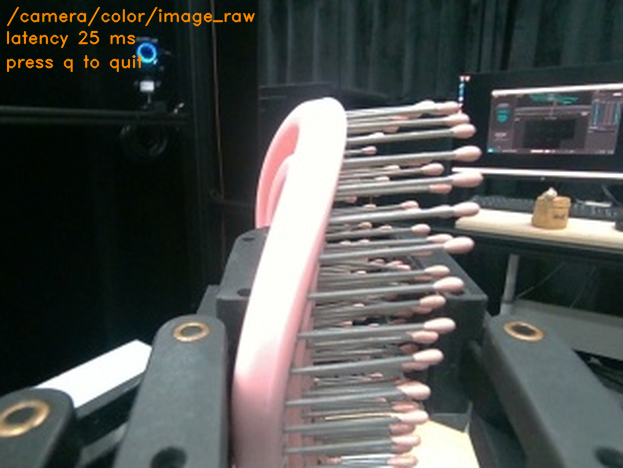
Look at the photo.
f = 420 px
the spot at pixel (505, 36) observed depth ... 6 ft
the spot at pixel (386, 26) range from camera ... 7 ft
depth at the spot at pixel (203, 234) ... 5 ft
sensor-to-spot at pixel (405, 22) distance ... 6 ft
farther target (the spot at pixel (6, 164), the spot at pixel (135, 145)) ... The spot at pixel (135, 145)
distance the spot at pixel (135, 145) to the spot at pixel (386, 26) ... 4 ft
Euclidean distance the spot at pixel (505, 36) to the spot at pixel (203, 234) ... 5 ft
